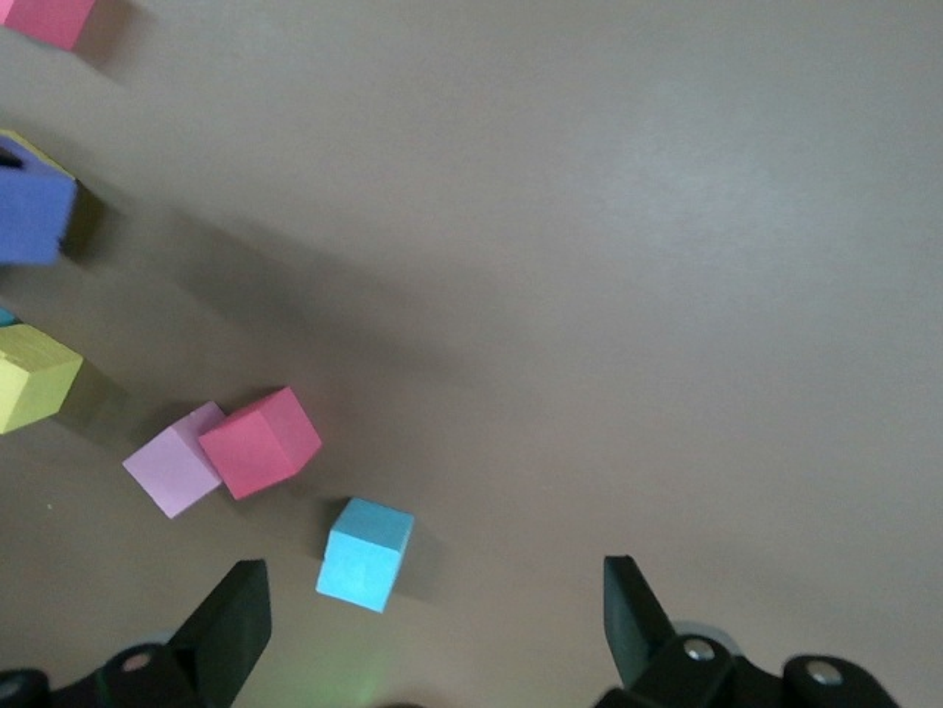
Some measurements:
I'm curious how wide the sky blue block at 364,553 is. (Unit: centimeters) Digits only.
6.2
